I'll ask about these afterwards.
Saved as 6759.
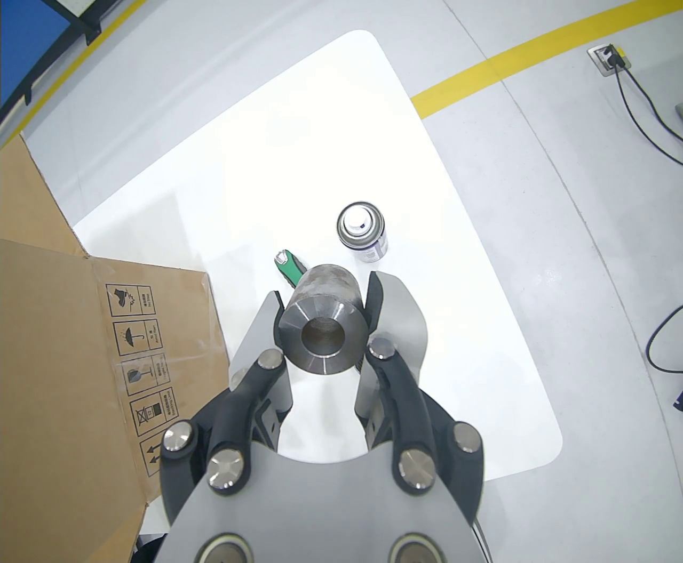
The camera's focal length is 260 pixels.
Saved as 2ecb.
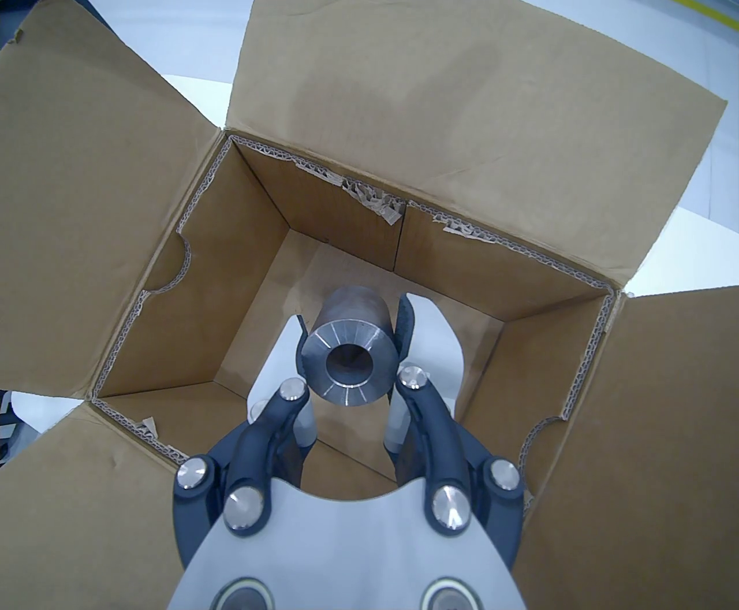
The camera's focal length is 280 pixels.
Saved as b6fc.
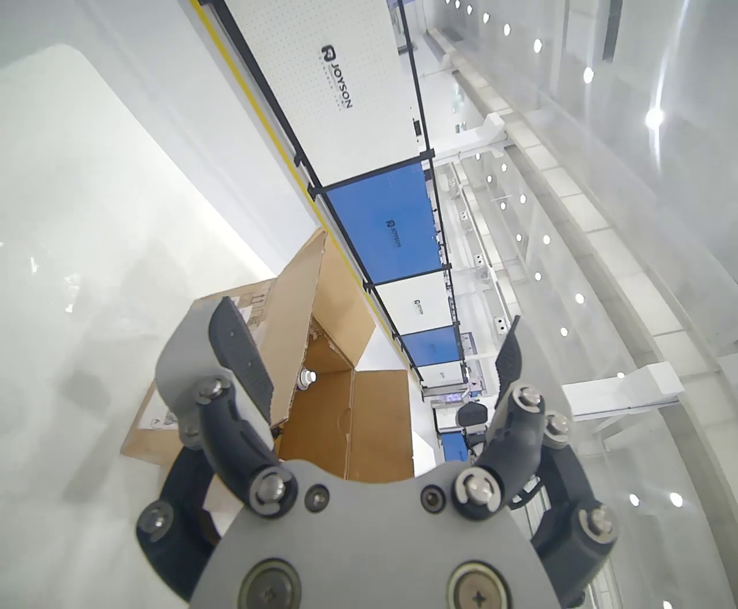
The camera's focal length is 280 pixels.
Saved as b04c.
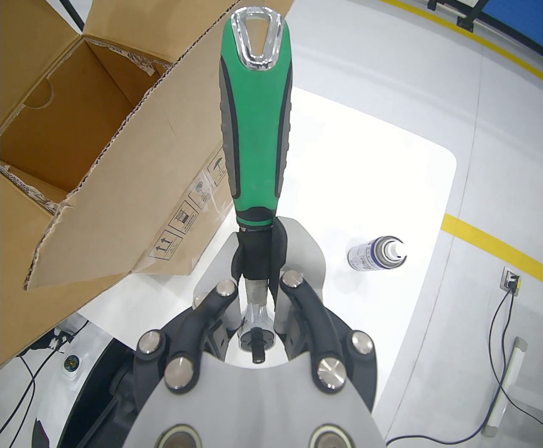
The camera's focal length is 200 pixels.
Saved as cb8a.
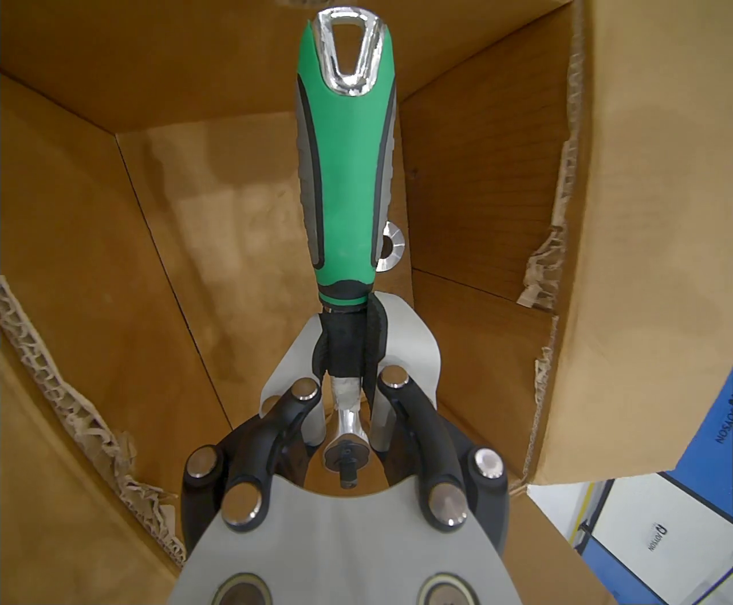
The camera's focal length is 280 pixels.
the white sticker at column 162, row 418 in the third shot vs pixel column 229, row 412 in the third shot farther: The white sticker at column 162, row 418 in the third shot.
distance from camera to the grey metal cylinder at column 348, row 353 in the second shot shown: 11.1 centimeters.
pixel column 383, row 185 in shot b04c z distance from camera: 38.1 centimeters.
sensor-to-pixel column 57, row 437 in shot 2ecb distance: 17.2 centimeters.
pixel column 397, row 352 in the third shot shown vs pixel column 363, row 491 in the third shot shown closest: Pixel column 363, row 491 in the third shot shown.
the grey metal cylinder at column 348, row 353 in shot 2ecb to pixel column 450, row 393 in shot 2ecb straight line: 4.1 centimeters.
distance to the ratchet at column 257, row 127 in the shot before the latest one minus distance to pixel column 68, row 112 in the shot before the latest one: -23.8 centimeters.
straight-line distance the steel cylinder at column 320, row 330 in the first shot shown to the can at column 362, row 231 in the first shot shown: 14.0 centimeters.
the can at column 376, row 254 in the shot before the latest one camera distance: 26.6 centimeters.
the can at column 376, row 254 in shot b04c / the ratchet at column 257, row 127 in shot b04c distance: 25.0 centimeters.
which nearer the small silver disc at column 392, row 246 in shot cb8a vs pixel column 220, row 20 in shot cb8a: Pixel column 220, row 20 in shot cb8a.
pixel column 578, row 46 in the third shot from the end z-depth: 424.2 centimeters.
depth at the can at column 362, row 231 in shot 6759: 22.6 centimeters.
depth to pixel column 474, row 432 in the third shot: 47.4 centimeters.
